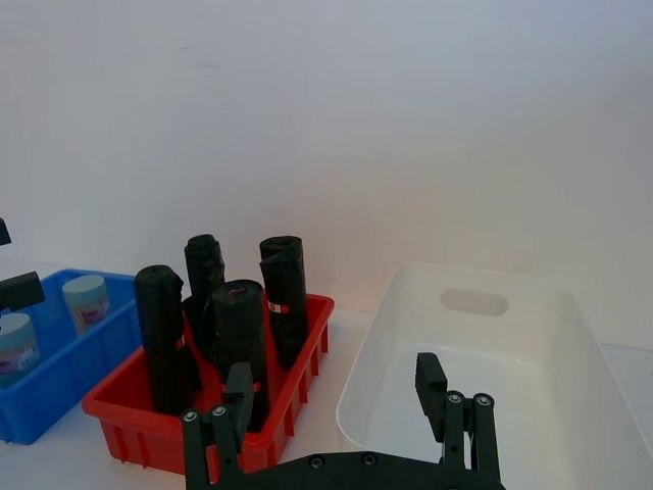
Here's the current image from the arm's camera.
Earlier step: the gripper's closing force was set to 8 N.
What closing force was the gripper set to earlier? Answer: 8 N
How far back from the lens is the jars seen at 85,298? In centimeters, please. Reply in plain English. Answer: The jars seen at 85,298 appear at a camera distance of 51.1 centimetres.
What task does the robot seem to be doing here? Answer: It seems to be moving items from the coloured bins into the empty white tub.
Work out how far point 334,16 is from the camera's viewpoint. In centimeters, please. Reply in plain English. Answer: From the look of it, point 334,16 is 47.3 centimetres from the camera.
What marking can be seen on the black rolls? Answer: Small red and white labels
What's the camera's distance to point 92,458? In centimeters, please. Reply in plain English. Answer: Point 92,458 lies at roughly 37.4 centimetres from the camera.
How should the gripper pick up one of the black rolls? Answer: Grip it around its sides and lift straight up
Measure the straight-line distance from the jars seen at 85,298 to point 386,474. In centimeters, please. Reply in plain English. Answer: The real-world distance between the jars seen at 85,298 and point 386,474 is approximately 51.7 centimetres.
